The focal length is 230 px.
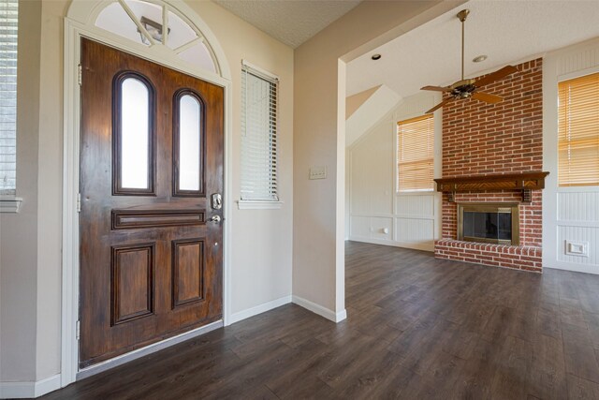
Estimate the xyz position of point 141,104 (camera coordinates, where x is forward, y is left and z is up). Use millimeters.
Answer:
(1731, 1167, 707)

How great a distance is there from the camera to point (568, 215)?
376 cm

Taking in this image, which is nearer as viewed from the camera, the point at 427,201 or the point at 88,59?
the point at 88,59

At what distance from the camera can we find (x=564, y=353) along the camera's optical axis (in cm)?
173

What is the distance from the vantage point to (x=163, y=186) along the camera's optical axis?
181 cm

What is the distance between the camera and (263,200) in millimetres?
2445

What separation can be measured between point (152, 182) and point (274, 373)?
161 cm

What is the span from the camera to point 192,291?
1.97 m

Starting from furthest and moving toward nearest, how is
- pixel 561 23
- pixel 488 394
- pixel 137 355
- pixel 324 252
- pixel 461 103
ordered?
pixel 461 103 → pixel 561 23 → pixel 324 252 → pixel 137 355 → pixel 488 394

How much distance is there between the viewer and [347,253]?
5.11 metres

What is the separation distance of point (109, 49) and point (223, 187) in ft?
3.99

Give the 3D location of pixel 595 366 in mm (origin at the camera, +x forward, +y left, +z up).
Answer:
(1594, -2018, -1135)

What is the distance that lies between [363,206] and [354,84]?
10.2 ft

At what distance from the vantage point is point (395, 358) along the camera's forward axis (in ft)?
5.62

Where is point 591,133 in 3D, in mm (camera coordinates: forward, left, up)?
(3656, -4558, 1039)

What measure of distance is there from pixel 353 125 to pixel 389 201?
2.11m

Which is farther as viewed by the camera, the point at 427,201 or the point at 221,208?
the point at 427,201

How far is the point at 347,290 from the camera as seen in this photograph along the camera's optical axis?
3.01m

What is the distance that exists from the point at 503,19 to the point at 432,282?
357cm

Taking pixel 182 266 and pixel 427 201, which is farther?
pixel 427 201

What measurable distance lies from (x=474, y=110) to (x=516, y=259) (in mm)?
2867

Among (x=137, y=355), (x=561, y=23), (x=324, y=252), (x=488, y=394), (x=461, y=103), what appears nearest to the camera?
(x=488, y=394)

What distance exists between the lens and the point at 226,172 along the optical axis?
215 centimetres
